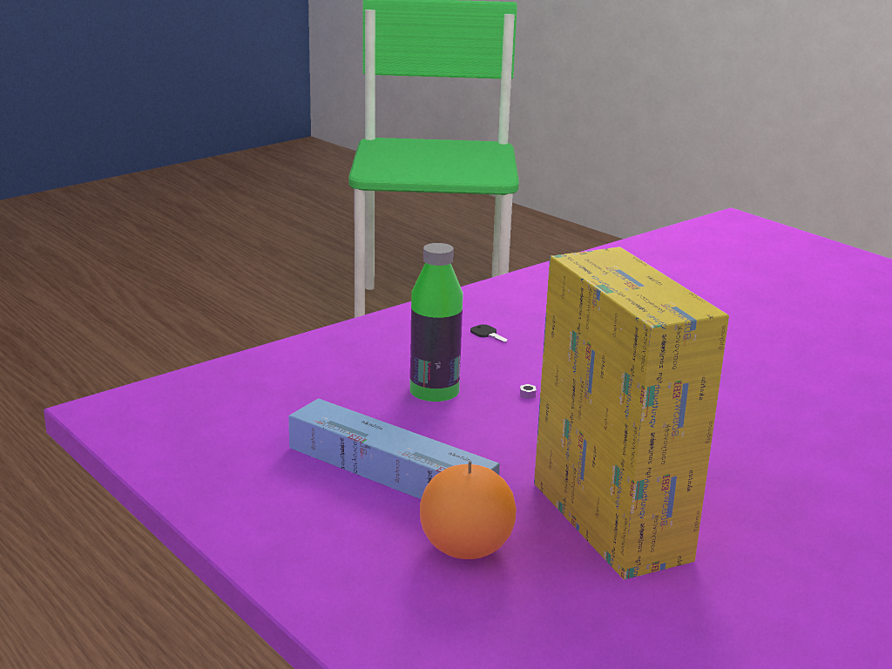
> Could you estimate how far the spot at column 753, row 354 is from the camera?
4.4 feet
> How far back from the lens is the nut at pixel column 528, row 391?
4.0 feet
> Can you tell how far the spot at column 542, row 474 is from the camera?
3.5 feet
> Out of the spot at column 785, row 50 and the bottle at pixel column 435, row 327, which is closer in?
The bottle at pixel column 435, row 327
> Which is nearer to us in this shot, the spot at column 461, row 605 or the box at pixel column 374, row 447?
The spot at column 461, row 605
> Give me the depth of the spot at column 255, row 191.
14.4 feet
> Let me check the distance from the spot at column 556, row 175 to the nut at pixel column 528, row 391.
9.9 feet
